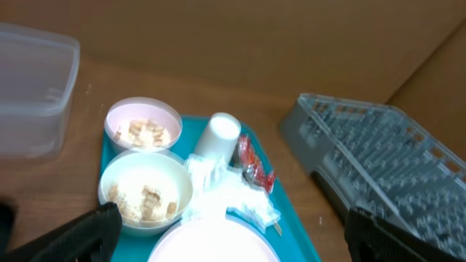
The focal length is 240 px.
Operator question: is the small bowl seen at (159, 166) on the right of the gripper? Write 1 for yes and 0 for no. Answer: 0
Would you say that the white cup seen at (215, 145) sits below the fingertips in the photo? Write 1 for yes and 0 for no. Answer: 0.
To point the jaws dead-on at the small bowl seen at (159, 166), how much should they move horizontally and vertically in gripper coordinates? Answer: You'd move 11.2 centimetres left and 13.0 centimetres down.
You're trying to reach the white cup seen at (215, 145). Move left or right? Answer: It's left for the white cup seen at (215, 145).
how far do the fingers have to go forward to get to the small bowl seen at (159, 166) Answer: Close to 22.4 centimetres.
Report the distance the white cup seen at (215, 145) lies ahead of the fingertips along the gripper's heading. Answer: 27.4 centimetres in the pointing direction.
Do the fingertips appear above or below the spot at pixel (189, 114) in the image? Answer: In the image, the fingertips are below the spot at pixel (189, 114).
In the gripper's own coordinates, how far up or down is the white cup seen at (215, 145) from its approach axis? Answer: Shift 12.3 centimetres down.
